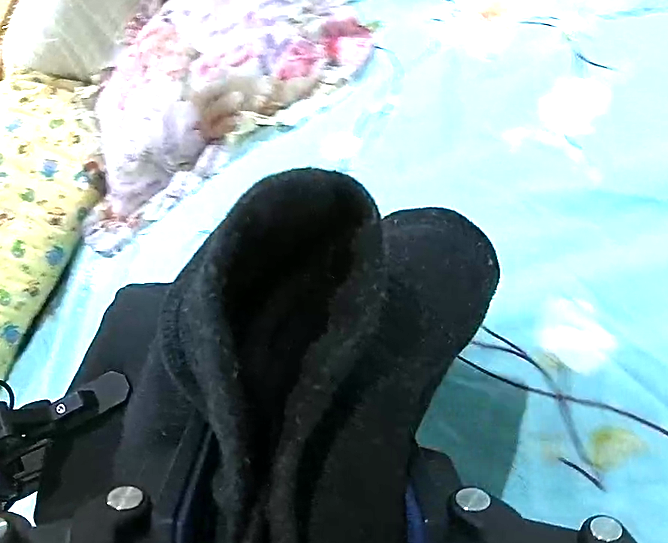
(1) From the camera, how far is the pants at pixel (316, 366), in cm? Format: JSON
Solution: {"estimate_cm": 8.8}
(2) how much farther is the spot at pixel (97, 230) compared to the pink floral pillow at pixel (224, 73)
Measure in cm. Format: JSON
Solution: {"estimate_cm": 16.2}
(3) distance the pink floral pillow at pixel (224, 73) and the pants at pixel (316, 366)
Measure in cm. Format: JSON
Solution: {"estimate_cm": 44.9}
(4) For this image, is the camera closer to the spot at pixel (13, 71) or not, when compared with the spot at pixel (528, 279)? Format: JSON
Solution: {"estimate": false}
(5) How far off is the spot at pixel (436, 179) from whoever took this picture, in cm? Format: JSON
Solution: {"estimate_cm": 26.5}
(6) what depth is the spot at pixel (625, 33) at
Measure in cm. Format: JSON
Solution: {"estimate_cm": 20.8}
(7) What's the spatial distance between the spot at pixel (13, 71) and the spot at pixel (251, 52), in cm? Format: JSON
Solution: {"estimate_cm": 55.4}
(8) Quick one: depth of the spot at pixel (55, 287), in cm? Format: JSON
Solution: {"estimate_cm": 66.0}
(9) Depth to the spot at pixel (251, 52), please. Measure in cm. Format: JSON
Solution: {"estimate_cm": 44.2}
